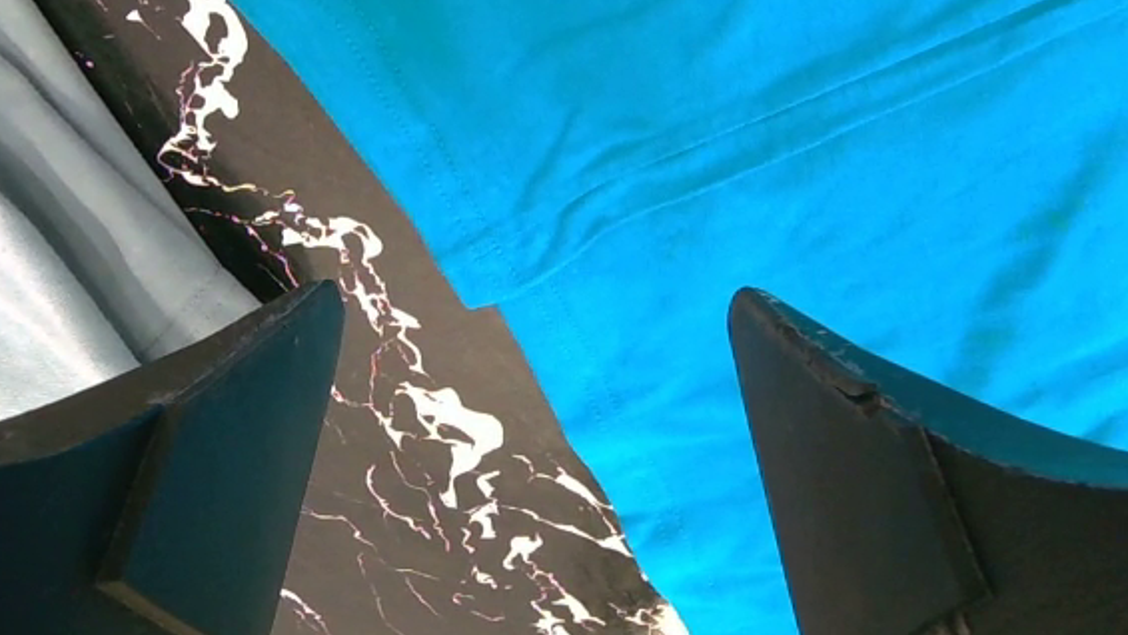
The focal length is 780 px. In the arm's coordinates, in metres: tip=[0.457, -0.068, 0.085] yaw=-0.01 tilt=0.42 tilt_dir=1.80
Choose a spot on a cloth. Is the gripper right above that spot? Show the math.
Cloth: pixel (787, 6)
Going straight down, the gripper lands at: (565, 162)
Offset right in the picture ~ 0.052 m
Offset up in the picture ~ 0.044 m
Picture right, in the arm's axes = (cos(yaw), sin(yaw)) = (cos(-0.01), sin(-0.01)) = (1.000, -0.010)
Picture up, in the arm's axes = (-sin(yaw), cos(yaw)) = (0.010, 1.000)
Move = offset right * picture right + offset up * picture up = 0.052 * (1.000, -0.010) + 0.044 * (0.010, 1.000) = (0.052, 0.043) m
New position = tip + move = (0.457, -0.068) + (0.052, 0.043) = (0.509, -0.025) m
Length of the move = sqrt(0.052**2 + 0.043**2) = 0.067 m
Lined up (within 0.02 m)? 0.067 >= 0.02, so no
